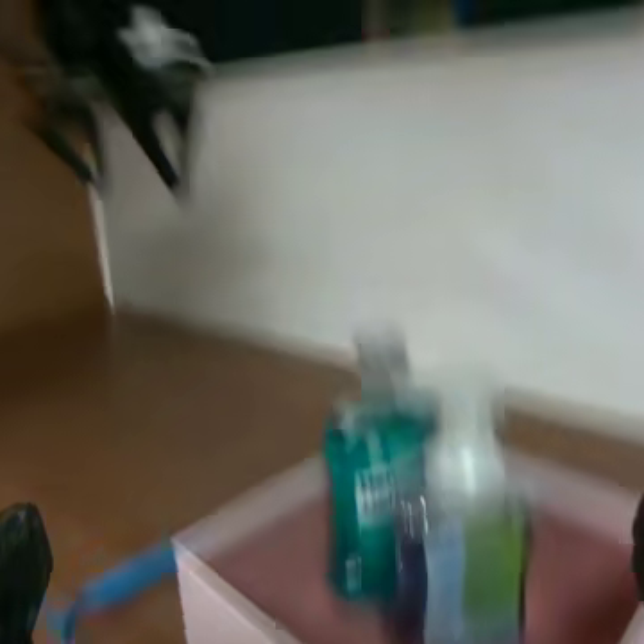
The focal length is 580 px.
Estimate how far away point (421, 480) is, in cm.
32.6
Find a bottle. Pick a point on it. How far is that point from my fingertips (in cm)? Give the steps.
Where the fingertips would meet: pixel (326, 533), depth ≈ 9.5 cm
Bottle: pixel (473, 528), depth ≈ 30.3 cm
Ahead = object depth - fingertip depth = 30.3 - 9.5 = 20.8 cm
Right of the fingertips ≈ 7.6 cm
Down from the fingertips ≈ 7.4 cm
Straight-line distance = sqrt(ahead^2 + right^2 + down^2) = sqrt(20.8^2 + 7.6^2 + 7.4^2) = 23.3 cm
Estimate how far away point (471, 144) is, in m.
0.631
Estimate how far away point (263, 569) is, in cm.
34.7
